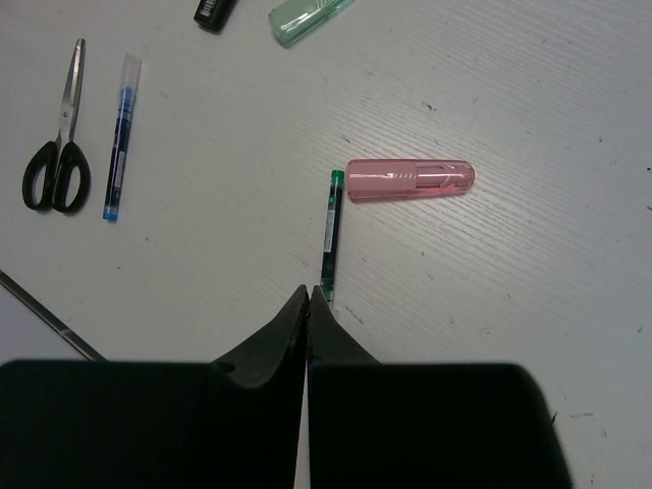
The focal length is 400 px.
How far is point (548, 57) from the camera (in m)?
0.26
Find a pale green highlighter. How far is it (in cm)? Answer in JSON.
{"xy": [292, 19], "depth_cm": 30.0}
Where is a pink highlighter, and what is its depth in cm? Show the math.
Pixel: (372, 178)
Endpoints: (345, 180), (474, 178)
Size in pixels = sqrt((474 - 345)**2 + (180 - 178)**2) = 129 px
Actual size ~ 8.5 cm
Depth = focal length * actual size / size in pixels = 400 * 8.5 / 129 = 26.4 cm
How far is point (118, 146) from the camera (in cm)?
33.0
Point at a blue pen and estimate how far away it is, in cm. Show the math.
Pixel: (132, 63)
Endpoints: (109, 221), (133, 56)
Size in pixels = sqrt((133 - 109)**2 + (221 - 56)**2) = 167 px
Actual size ~ 14.5 cm
Depth = focal length * actual size / size in pixels = 400 * 14.5 / 167 = 34.7 cm
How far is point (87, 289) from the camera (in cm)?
33.4
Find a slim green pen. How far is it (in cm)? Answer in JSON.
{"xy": [336, 196], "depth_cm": 28.3}
